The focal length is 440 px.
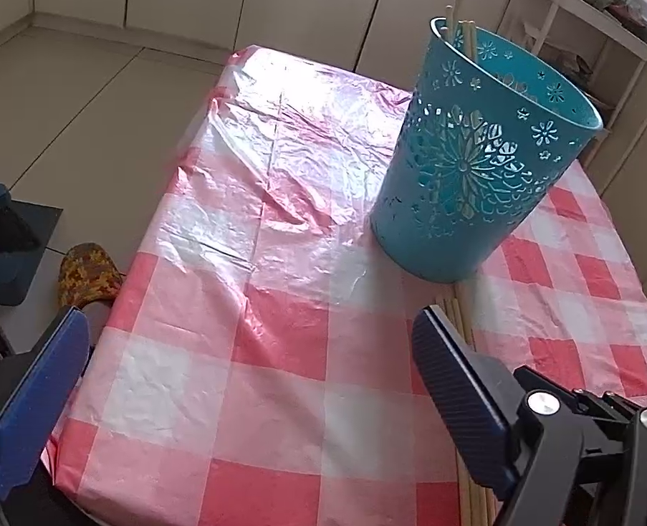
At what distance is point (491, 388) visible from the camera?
88mm

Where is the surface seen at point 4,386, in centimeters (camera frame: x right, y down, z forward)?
(-6.3, 2.9, 7.1)

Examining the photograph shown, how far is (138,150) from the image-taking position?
92.6 centimetres

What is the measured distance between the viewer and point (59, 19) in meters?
1.099

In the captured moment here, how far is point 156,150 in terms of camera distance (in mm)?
949

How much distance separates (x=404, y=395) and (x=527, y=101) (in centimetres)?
17.9

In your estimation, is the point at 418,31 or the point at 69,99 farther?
the point at 418,31

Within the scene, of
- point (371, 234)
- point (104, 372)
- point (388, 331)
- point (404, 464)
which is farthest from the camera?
point (371, 234)

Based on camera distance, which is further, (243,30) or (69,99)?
(243,30)

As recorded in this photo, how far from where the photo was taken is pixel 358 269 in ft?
1.026

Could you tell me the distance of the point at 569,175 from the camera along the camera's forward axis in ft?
1.731

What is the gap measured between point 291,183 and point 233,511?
0.244 meters

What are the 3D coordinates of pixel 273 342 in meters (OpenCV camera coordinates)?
(-0.028, 0.046, 0.251)

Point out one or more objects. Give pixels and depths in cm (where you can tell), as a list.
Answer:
- loose chopsticks (456,320)
- teal cut-out bucket (481,163): 24.4 cm
- slipper (90,274): 60.7 cm
- red-and-white checked table (266,370): 23.8 cm

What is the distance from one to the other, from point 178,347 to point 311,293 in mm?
94

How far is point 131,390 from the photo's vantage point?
0.201 meters

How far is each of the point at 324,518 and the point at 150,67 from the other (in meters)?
1.299

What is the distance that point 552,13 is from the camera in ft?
2.705
